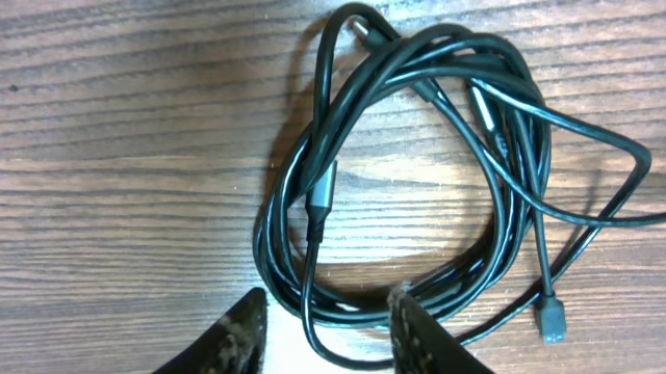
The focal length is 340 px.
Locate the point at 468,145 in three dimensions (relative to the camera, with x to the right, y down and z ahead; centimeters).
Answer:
(6.2, -1.9, 15.6)

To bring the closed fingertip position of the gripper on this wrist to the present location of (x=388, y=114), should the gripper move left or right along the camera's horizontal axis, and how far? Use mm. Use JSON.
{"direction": "right", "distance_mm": 25}

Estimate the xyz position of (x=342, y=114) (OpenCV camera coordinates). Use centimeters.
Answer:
(0.3, -2.5, 11.7)

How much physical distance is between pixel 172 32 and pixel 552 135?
0.170m

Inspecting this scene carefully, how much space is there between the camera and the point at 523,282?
0.194 meters

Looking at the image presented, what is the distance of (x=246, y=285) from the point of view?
0.172 meters

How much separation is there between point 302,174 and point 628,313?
0.235 metres

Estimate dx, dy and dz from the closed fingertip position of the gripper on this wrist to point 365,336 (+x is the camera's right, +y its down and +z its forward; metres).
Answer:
(0.019, 0.053, 0.101)

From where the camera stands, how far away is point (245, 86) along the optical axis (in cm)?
13.4

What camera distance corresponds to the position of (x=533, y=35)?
0.139 metres

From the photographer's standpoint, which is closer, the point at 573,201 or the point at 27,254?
the point at 27,254

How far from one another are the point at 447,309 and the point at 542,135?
9.7 cm

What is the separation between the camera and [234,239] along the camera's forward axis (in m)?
0.161

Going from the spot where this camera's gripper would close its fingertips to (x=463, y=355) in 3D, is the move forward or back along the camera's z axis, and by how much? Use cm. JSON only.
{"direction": "back", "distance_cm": 3.5}

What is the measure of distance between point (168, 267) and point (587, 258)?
228mm

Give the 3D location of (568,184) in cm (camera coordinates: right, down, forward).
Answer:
(12.0, -0.2, 17.1)

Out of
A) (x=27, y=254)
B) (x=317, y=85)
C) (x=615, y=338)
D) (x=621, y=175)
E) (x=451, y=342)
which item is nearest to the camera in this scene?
(x=451, y=342)

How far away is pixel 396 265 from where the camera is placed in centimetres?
17.8

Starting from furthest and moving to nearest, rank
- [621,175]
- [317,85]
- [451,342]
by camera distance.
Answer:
[621,175] → [317,85] → [451,342]

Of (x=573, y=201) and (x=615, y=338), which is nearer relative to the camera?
(x=573, y=201)

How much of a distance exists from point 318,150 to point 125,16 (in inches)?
3.34

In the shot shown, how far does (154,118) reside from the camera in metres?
0.135

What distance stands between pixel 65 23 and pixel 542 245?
0.751 ft

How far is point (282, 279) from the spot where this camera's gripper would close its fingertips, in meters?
0.067

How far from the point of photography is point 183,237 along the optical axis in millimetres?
157

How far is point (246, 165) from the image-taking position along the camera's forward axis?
147mm

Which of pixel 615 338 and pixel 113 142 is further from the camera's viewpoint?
pixel 615 338
